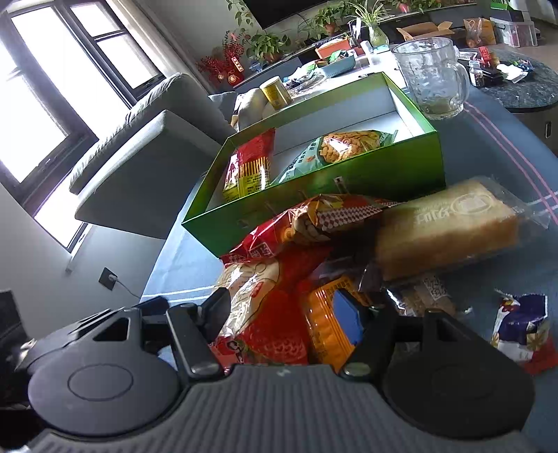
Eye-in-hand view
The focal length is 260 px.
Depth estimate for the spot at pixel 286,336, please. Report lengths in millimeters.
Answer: 136
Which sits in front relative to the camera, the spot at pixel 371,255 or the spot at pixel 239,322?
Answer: spot at pixel 239,322
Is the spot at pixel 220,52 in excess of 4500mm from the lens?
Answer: No
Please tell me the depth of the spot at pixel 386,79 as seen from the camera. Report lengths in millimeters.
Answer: 288
